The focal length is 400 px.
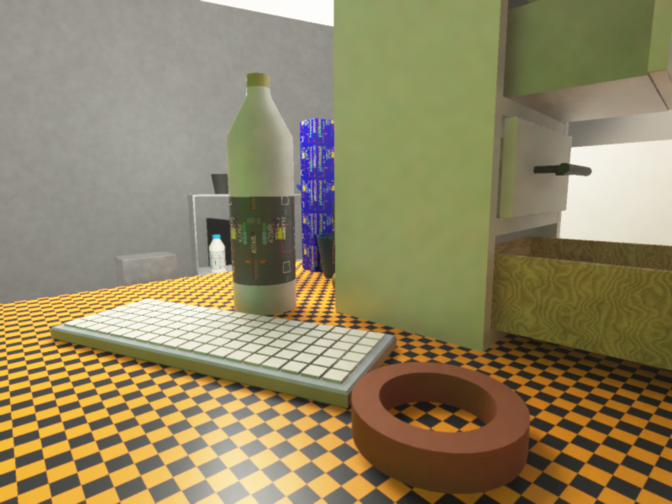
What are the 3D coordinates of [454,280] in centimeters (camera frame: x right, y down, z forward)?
(12.3, 3.0, 41.0)

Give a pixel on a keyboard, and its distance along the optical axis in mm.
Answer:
(237, 347), 370 mm

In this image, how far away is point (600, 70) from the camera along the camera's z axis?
0.33 metres

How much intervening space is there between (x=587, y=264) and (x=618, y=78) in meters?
0.15

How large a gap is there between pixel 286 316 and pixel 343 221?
0.14 meters

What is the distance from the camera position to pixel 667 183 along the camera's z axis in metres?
0.81

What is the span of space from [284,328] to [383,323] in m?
0.13

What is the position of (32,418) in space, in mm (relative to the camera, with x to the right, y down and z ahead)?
(-219, 120, 285)

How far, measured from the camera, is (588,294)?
35.2 centimetres

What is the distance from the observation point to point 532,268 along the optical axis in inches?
15.04

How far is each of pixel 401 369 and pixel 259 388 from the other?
11.9cm

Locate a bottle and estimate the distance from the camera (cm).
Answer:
[261, 204], 50.0 cm

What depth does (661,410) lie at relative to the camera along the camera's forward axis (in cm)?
29.1

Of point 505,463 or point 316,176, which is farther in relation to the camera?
point 316,176

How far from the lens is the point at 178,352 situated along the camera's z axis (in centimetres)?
36.7

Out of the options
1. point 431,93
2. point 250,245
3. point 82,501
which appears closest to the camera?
point 82,501

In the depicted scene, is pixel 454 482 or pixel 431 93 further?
pixel 431 93

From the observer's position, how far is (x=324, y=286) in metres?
0.68

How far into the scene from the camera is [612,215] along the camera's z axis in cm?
88.7
